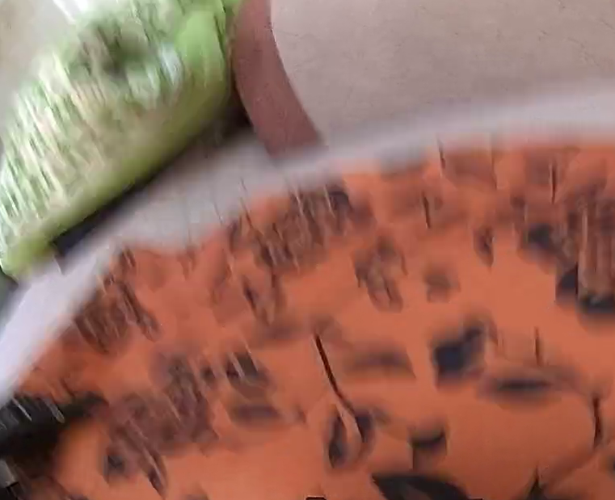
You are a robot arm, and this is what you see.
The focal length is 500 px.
depth margin point [77, 110] over point [516, 11]: 12 cm
true distance point [516, 11] to point [562, 0]: 4 cm
real distance point [530, 26] to point [31, 350]: 59 cm
point [432, 124] depth: 40 cm
point [562, 0] distance from lens: 34 cm
